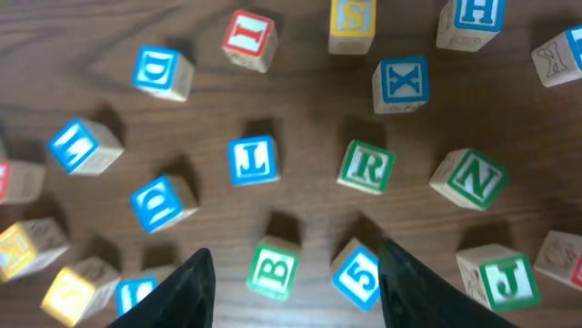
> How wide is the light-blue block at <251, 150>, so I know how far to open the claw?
roughly 3.2 cm
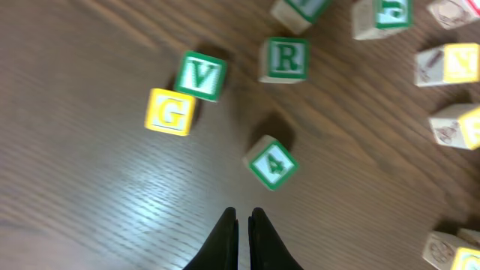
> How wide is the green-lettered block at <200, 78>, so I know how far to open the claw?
roughly 3.1 cm
